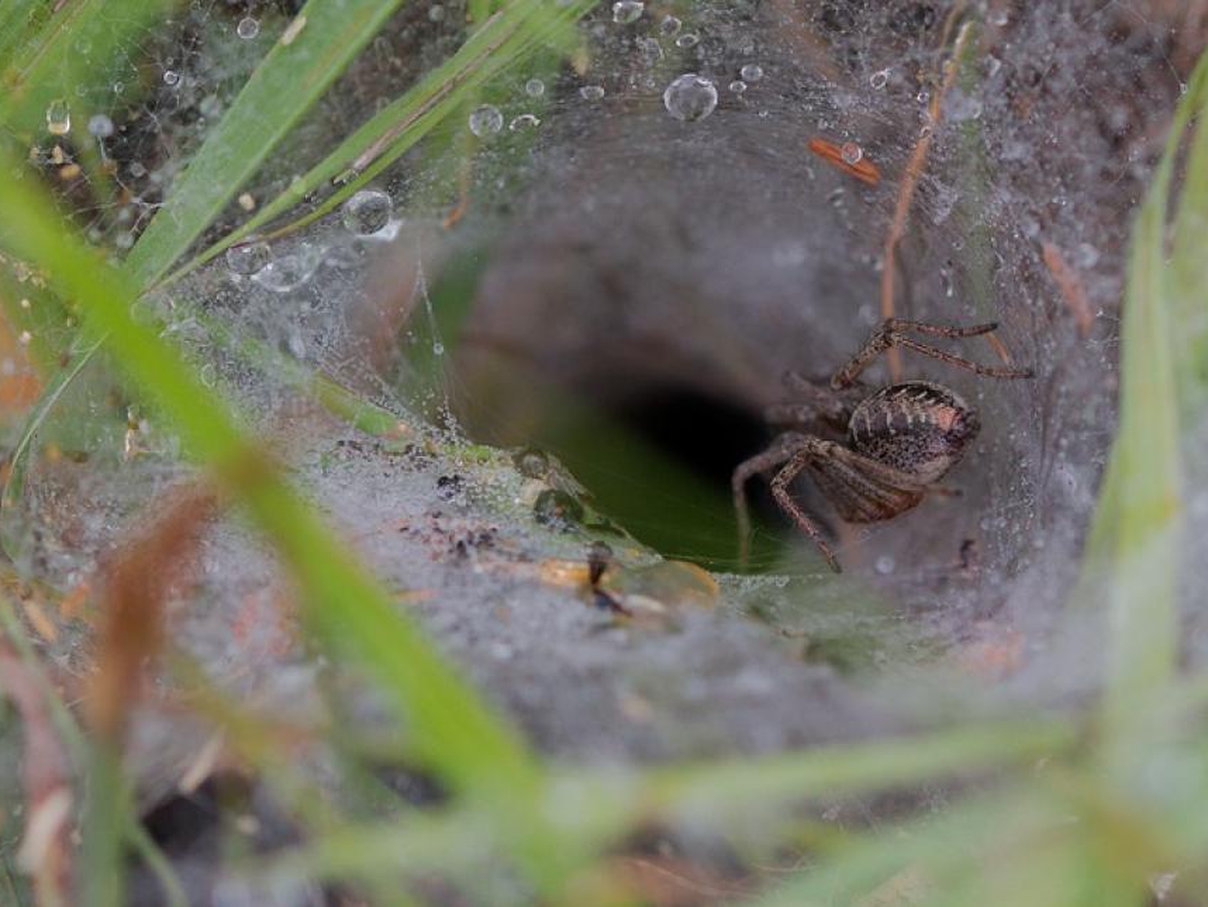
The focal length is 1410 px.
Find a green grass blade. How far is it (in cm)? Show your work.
Pixel: (1142, 490)
Endpoints: (1121, 735), (1165, 169)
Apparent size = √((1165 − 1121)² + (735 − 169)²) = 568 px
Real size ≈ 3.6 cm
Depth = focal length × real size / apparent size = 1410 × 3.6 / 568 = 8.9 cm
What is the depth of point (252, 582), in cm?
10.5
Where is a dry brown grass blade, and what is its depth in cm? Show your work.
Pixel: (141, 606)
Endpoints: (92, 731), (192, 486)
Apparent size = √((192 − 92)² + (731 − 486)²) = 265 px
Real size ≈ 1.5 cm
Depth = focal length × real size / apparent size = 1410 × 1.5 / 265 = 8.0 cm
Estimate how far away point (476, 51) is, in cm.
11.0
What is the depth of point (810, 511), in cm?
14.4
